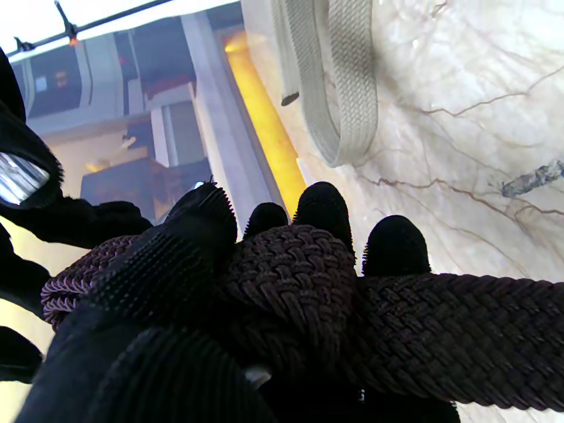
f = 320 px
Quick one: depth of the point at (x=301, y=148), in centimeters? Roughly 59.9 cm
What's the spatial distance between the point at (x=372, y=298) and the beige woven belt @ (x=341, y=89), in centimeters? Roughly 22.6 cm
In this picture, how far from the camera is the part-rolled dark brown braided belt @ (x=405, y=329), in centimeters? Roughly 8.7 cm
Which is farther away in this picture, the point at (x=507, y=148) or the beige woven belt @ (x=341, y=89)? The beige woven belt @ (x=341, y=89)
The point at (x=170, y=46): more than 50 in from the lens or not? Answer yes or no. No
